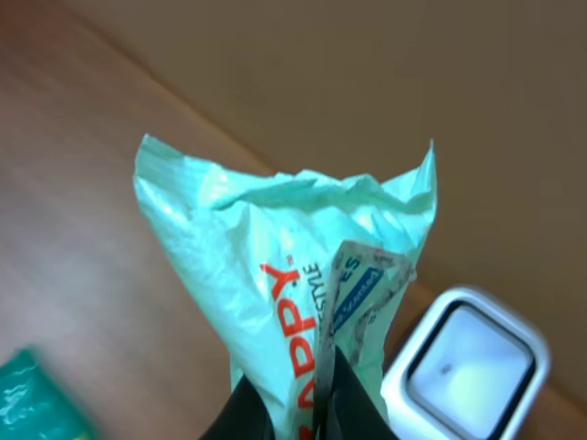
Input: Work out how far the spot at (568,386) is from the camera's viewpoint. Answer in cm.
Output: Roughly 35.9 cm.
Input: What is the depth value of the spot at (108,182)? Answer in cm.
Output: That's 38.8 cm.
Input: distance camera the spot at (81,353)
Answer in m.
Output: Roughly 0.300 m.
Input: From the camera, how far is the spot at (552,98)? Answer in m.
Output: 0.229 m, roughly.
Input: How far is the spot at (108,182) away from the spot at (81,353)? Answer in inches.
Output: roughly 6.5 in
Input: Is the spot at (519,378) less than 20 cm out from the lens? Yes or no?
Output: no
